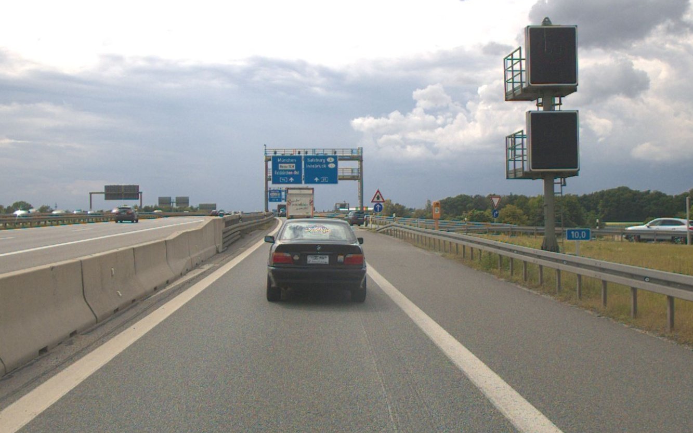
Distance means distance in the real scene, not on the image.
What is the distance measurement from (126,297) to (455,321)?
16.6 feet

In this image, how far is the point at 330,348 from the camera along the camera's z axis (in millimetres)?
9272

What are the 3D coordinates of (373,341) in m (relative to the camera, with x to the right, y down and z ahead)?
(0.32, 1.40, 9.93)

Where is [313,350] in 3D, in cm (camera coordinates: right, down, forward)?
(-36, 139, 914)

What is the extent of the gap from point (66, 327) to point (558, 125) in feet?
55.6

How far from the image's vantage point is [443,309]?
43.4 feet

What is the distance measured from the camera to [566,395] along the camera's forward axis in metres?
7.14

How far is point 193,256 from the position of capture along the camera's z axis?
22.0 metres

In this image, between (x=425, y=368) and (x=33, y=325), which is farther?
(x=33, y=325)

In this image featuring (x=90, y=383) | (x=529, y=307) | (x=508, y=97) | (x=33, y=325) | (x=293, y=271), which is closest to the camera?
(x=90, y=383)

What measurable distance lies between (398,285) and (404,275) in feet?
9.78

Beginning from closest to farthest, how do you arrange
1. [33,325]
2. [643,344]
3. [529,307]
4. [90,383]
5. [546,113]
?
[90,383]
[33,325]
[643,344]
[529,307]
[546,113]

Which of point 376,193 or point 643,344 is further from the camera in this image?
point 376,193

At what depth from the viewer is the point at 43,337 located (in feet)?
28.9

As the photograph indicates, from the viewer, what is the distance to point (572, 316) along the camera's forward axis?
12.7 m

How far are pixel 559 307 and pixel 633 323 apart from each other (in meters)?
1.78

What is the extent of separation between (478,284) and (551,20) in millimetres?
9434

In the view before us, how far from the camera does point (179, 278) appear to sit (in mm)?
18397

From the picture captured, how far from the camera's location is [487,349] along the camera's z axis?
30.9 ft

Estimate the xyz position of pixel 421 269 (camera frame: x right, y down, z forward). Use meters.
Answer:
(1.96, 1.32, 21.99)

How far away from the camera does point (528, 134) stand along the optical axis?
23.1 m

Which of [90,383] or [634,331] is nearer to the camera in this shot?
[90,383]

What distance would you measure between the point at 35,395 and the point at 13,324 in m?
1.60
